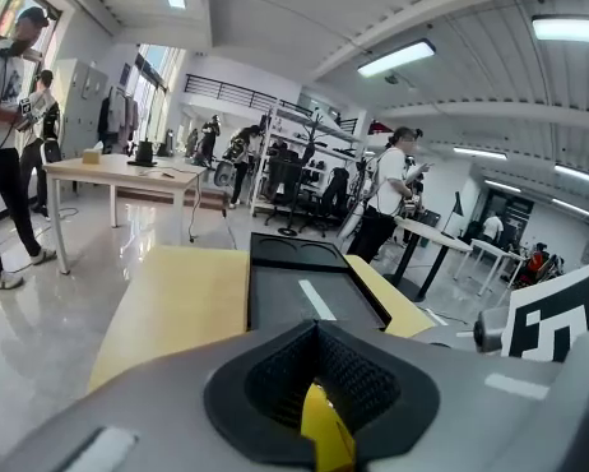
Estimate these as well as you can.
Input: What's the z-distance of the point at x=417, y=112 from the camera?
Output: 7.59 m
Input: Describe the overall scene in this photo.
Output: A wide-angle view shows a bright workshop or lab with a shiny floor, several tables, shelving and a number of people standing around. In the foreground, a dark gripper holds something yellow above a pale wooden surface with a black tray-like object on it. Tall windows are on the left and long lights hang from the ceiling.
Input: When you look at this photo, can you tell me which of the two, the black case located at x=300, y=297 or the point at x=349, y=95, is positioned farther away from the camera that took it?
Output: the point at x=349, y=95
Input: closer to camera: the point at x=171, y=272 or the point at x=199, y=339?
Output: the point at x=199, y=339
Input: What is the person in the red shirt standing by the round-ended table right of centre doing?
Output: That person's shirt is white, not red; they seem to be looking at something in their hands.
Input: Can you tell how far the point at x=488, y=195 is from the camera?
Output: 11.38 m
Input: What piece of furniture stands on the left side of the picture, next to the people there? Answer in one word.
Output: Table
